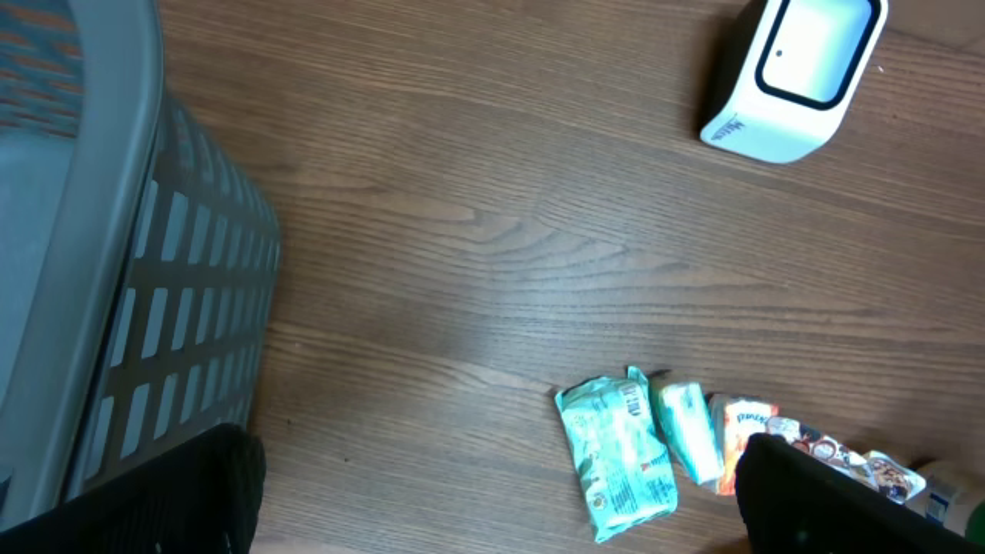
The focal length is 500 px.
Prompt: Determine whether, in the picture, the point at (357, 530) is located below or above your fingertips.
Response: below

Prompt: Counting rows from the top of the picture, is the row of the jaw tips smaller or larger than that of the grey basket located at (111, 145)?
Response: larger

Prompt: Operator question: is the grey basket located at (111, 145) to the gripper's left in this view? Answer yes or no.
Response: yes

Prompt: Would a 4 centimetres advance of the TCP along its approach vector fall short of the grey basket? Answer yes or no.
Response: yes

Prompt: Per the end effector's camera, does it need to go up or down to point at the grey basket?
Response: up

